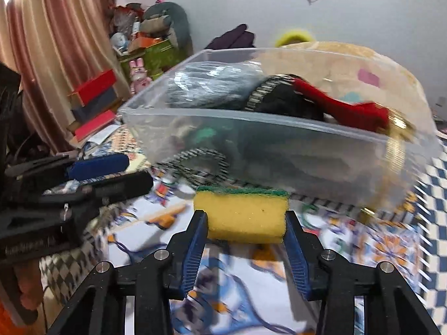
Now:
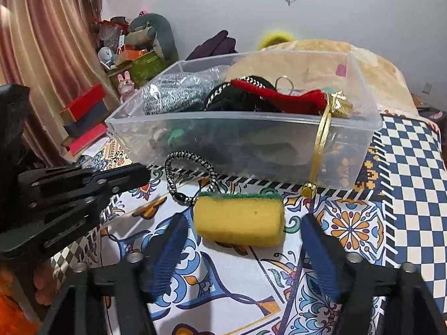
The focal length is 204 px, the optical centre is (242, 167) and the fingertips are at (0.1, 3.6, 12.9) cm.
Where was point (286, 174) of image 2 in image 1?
[327, 190]
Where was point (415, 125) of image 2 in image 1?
[444, 144]
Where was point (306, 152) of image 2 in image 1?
[357, 170]
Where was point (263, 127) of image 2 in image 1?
[314, 138]
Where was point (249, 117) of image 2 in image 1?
[303, 126]
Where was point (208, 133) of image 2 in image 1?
[245, 137]
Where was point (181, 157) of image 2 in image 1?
[202, 157]
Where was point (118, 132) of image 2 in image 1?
[133, 124]
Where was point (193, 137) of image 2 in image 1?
[226, 139]
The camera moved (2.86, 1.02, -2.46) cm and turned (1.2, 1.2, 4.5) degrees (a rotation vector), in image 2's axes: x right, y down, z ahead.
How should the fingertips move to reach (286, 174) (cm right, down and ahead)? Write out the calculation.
Match in image 1: (327, 190)
Lens distortion: too large to triangulate
Estimated depth ≈ 16.7 cm
Right of the camera = (x − centre x) × depth ÷ focal length = (286 − 242) × 16.7 ÷ 204 = 3.6 cm
Down from the camera = (y − centre y) × depth ÷ focal length = (174 − 167) × 16.7 ÷ 204 = 0.6 cm
Offset = (right, down, depth) − fingertips = (3.6, 0.6, 16.7) − (0.1, 3.6, 12.9) = (3.5, -3.0, 3.8) cm
Would the fingertips close on that exact spot? no
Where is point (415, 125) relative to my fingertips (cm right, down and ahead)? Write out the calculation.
Match in image 1: (444, 144)
Lens distortion: too large to triangulate
Estimated depth ≈ 19.2 cm
Right of the camera ≈ 22.9 cm
Down from the camera ≈ -5.6 cm
Offset = (right, down, depth) − fingertips = (22.9, -5.6, 19.2) − (0.1, 3.6, 12.9) = (22.8, -9.2, 6.3) cm
Would the fingertips close on that exact spot? no
